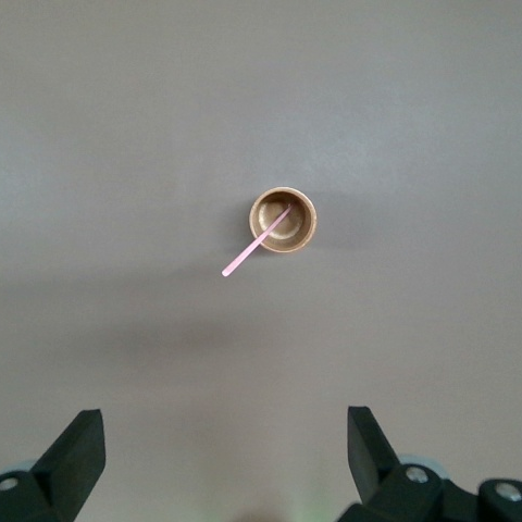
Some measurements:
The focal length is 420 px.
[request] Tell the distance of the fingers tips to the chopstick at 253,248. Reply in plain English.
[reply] The Euclidean distance from the gripper fingertips to the chopstick at 253,248 is 17.5 in.
